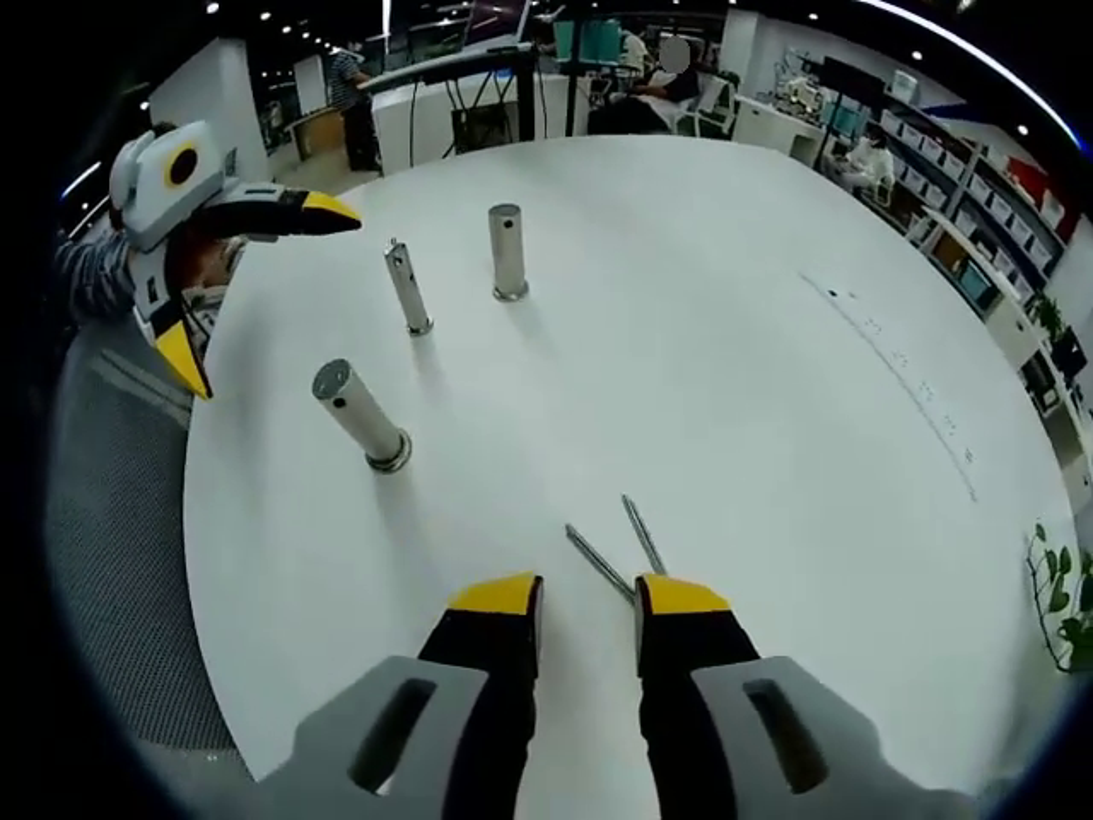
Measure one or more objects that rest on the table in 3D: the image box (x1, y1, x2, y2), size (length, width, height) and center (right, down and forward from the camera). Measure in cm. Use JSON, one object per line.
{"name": "silver metal cylinder", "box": [313, 359, 412, 473], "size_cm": [2.1, 2.0, 6.5], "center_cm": [-8.2, 0.6, 15.0]}

